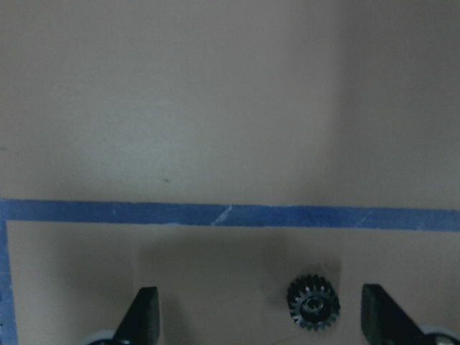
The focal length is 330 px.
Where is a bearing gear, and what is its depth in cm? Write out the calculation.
Position in the image: (312, 297)
Opposite edges: (306, 276), (320, 328)
Span in the image = sqrt((320 - 306)^2 + (328 - 276)^2) = 54 px
Real span ≈ 2.3 cm
Depth = focal length * real span / span in the image = 330 * 2.3 / 54 = 14.1 cm
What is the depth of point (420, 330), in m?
0.11
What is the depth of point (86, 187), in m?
0.15
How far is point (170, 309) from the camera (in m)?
0.16
